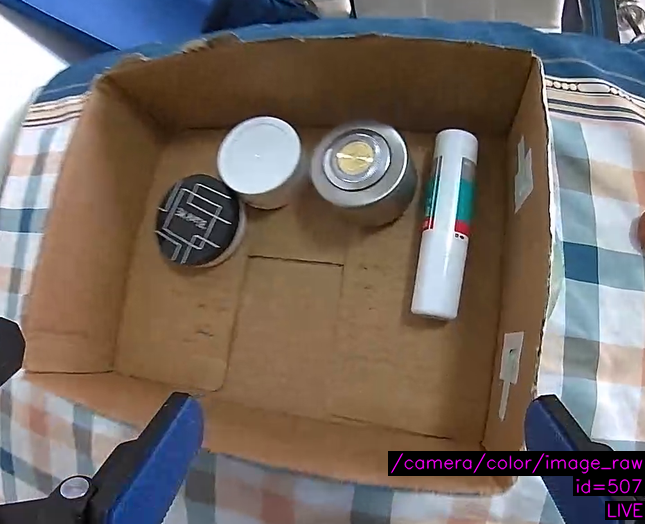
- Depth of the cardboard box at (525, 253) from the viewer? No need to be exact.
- Relative to the camera, the cardboard box at (525, 253) sits at a depth of 23cm.
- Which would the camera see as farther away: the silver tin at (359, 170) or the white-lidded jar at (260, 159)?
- Of the silver tin at (359, 170) and the white-lidded jar at (260, 159), the one farther from the camera is the white-lidded jar.
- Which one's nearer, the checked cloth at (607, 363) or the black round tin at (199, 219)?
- Looking at the checked cloth at (607, 363) and the black round tin at (199, 219), the camera sits closer to the checked cloth.
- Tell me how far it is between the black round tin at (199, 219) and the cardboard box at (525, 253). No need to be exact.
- Straight-line distance, the black round tin at (199, 219) to the cardboard box at (525, 253): 24cm.
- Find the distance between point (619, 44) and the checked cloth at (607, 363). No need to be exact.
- The checked cloth at (607, 363) lies at a distance from point (619, 44) of about 30cm.
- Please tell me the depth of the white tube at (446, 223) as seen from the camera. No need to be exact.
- The white tube at (446, 223) appears at a camera distance of 27cm.
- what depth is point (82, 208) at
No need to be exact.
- Point (82, 208) has a depth from the camera of 30cm.
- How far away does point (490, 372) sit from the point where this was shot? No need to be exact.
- The estimated depth of point (490, 372) from the camera is 27cm.
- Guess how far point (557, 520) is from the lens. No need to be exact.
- Seen from the camera, point (557, 520) lies at a depth of 24cm.
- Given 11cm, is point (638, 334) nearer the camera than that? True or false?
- false
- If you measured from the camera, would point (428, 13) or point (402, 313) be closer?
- Of the two, point (428, 13) and point (402, 313), the one nearest the camera is point (402, 313).
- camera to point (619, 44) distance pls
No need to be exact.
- Point (619, 44) appears at a camera distance of 29cm.
